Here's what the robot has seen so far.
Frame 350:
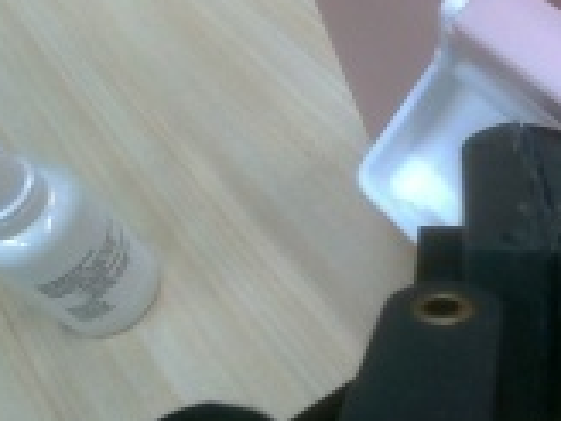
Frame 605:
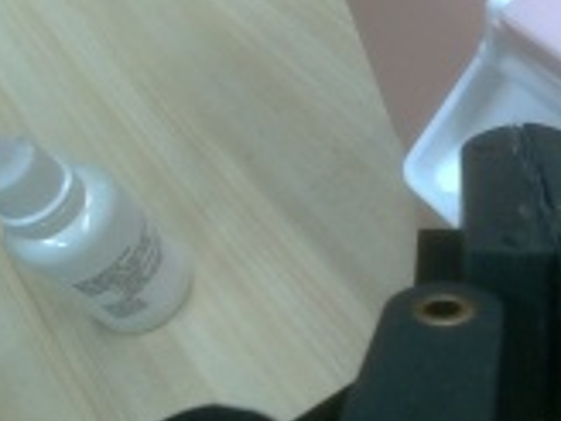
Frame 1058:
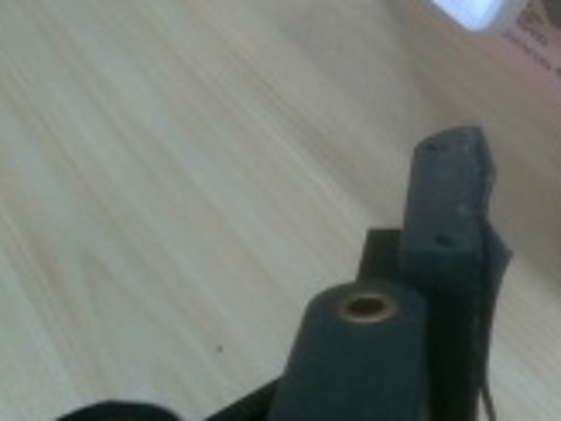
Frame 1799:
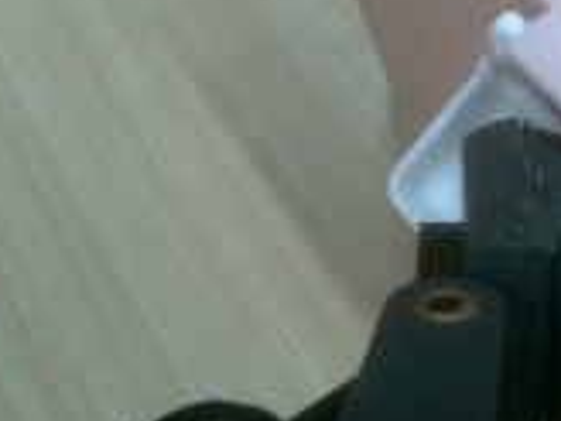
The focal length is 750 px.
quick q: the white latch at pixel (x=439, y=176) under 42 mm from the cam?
No.
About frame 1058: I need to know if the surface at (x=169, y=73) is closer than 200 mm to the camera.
No.
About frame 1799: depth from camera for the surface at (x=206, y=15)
It's roughly 267 mm from the lens.
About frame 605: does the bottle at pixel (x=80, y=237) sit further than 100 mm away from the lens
Yes.
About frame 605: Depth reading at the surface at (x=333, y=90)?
Estimated at 271 mm.
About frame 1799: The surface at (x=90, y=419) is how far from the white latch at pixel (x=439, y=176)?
About 160 mm.
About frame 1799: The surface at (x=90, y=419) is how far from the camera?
The depth is 224 mm.
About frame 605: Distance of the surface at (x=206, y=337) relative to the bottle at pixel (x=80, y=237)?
Roughly 53 mm.
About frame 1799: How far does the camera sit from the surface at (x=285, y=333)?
Roughly 219 mm from the viewpoint.
